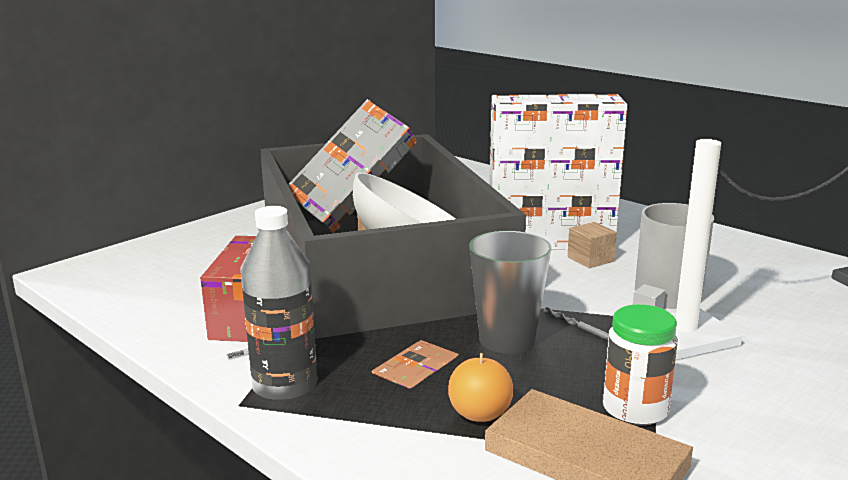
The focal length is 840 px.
Measure the straight-line distance from the card @ (415, 364) to the point at (101, 114).

590 mm

Measure the straight-line distance from the box @ (559, 159) to the point at (312, 238).

394 mm

Measure the straight-line distance from the cup @ (509, 287) to the jar @ (640, 364).

171 mm

Measure the straight-line distance from the point at (467, 177) to the point at (463, 400).

417 mm

Measure the straight-line distance from the point at (307, 193) to the point at (493, 153).

263 mm

what is distance of the cup @ (509, 287) to the camera

880 mm

What's the z-distance of the point at (101, 114) from the camera?

1156 mm

Looking at this photo, what's the depth of the point at (467, 177)?

1124 mm

